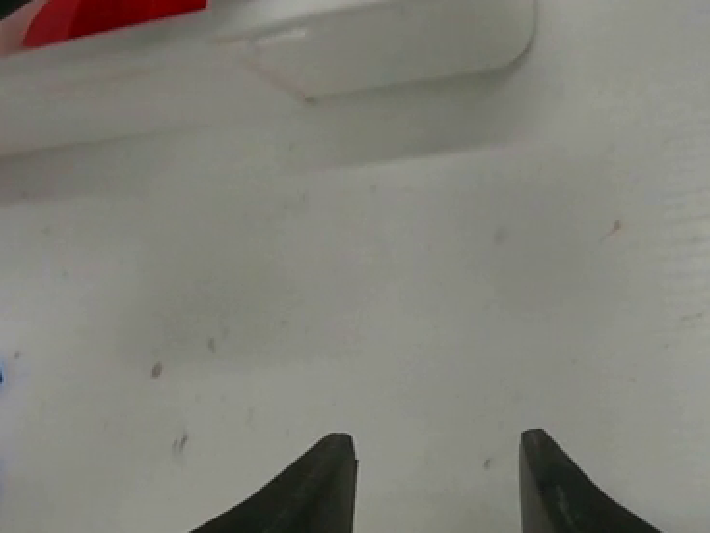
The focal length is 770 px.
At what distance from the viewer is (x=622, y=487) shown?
7.25 inches

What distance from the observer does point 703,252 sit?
184 mm

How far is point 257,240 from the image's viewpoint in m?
0.257

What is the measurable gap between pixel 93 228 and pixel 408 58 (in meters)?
0.144

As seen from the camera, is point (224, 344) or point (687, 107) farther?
point (224, 344)

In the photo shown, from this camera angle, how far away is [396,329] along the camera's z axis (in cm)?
22.5

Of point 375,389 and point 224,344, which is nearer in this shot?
point 375,389

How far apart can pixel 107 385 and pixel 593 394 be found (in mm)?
174

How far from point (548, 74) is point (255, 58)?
80 mm

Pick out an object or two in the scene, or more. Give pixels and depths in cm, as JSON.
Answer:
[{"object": "tray", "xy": [382, 45], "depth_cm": 20.2}]

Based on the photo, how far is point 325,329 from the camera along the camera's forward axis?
0.238m

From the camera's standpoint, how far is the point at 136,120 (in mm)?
272

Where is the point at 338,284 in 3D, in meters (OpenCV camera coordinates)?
(-0.005, 0.006, 0.238)

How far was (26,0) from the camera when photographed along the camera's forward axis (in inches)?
5.97

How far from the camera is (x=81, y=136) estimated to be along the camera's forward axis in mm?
294

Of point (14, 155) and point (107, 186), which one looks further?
point (14, 155)

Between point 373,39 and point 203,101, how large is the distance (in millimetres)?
74

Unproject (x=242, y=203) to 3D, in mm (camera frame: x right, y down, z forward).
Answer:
(-36, -20, 263)
